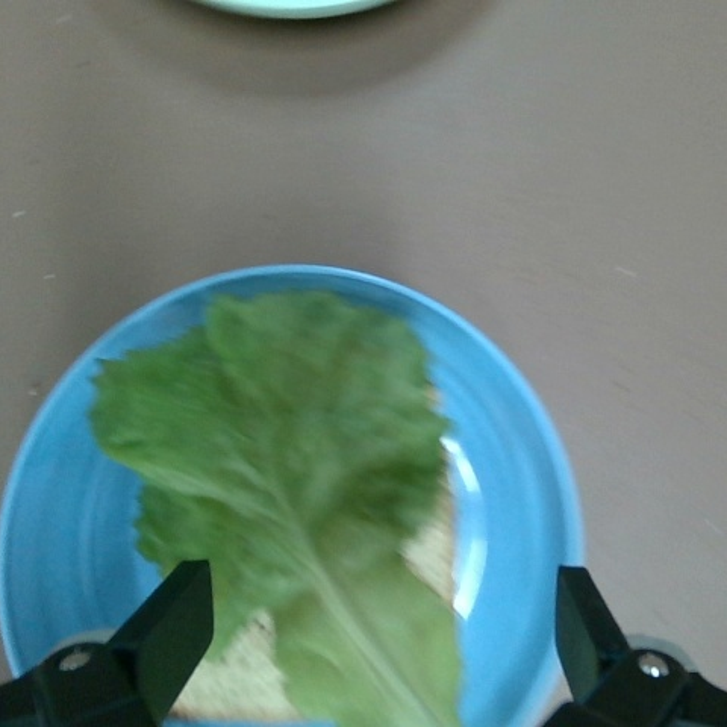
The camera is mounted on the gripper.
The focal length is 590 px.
Tool tip up/down in camera frame to the crinkled green lettuce leaf at (290, 453):
up
the crinkled green lettuce leaf at (290, 453) lateral offset (metres; positive means right):
-0.033
axial distance tip to the crinkled green lettuce leaf at (290, 453) (metres):
0.027
